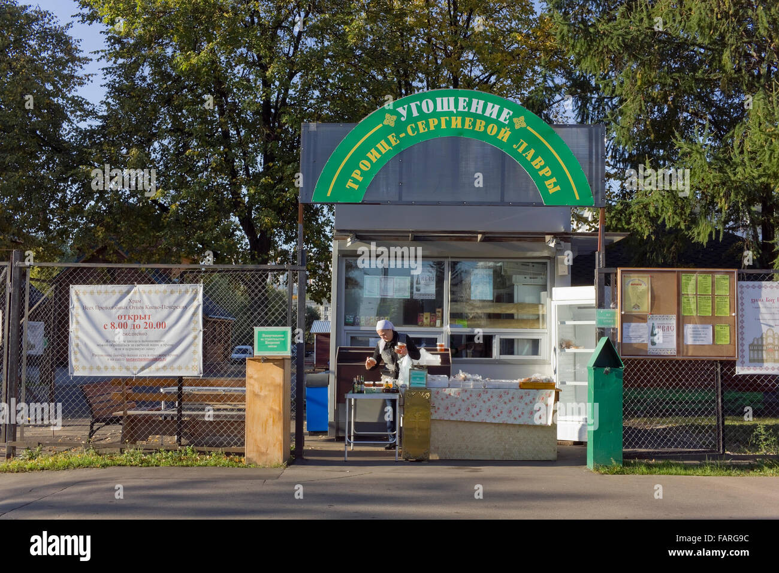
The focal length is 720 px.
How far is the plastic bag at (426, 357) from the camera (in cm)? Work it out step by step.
Opposite edges: (413, 361), (440, 362)
Actual size ≈ 39.2 cm
Size in the image = √((440 - 413)² + (362 - 361)²) = 27 px
Depth = focal length × actual size / size in the image = 720 × 39.2 / 27 = 1045.3 cm
